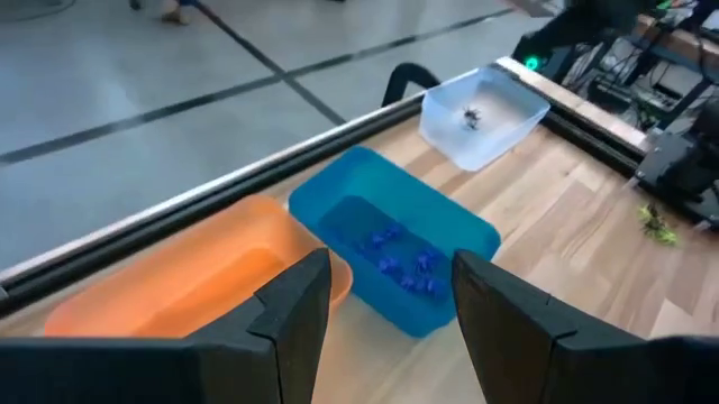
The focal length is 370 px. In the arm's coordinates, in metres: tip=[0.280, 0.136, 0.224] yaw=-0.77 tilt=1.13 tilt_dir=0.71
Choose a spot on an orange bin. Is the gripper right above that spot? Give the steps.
Orange bin: at (193, 279)
Where the gripper would land: below the picture
Offset right in the picture: about -0.125 m
Offset up in the picture: about 0.118 m
Picture right, in the arm's axes = (cos(yaw), sin(yaw)) = (cos(-0.77), sin(-0.77)) = (0.718, -0.696)
Picture up, in the arm's axes = (-sin(yaw), cos(yaw)) = (0.696, 0.718)
Move = offset right * picture right + offset up * picture up = -0.125 * (0.718, -0.696) + 0.118 * (0.696, 0.718) = (-0.008, 0.172) m
Goal = tip + move = (0.280, 0.136) + (-0.008, 0.172) = (0.272, 0.308) m
Length of the move = sqrt((-0.008)^2 + 0.172^2) = 0.172 m
Lined up (within 0.02 m)? 0.172 >= 0.02, so no
